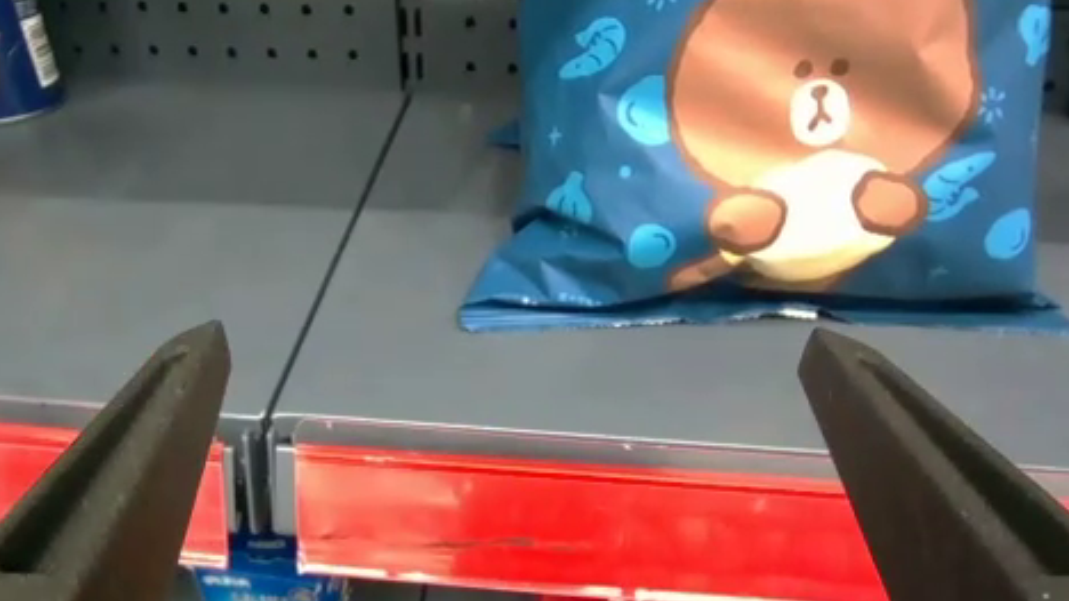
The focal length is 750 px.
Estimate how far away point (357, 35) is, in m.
0.427
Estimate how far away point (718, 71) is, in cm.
22.2
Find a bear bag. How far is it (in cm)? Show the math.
Pixel: (791, 147)
Endpoints: (524, 147), (1035, 147)
Size in pixels = 1035 − 524 = 511 px
Real size ≈ 15.7 cm
Distance from the camera = focal length × real size / size in pixels = 750 × 15.7 / 511 = 23.0 cm
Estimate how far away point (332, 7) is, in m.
0.418
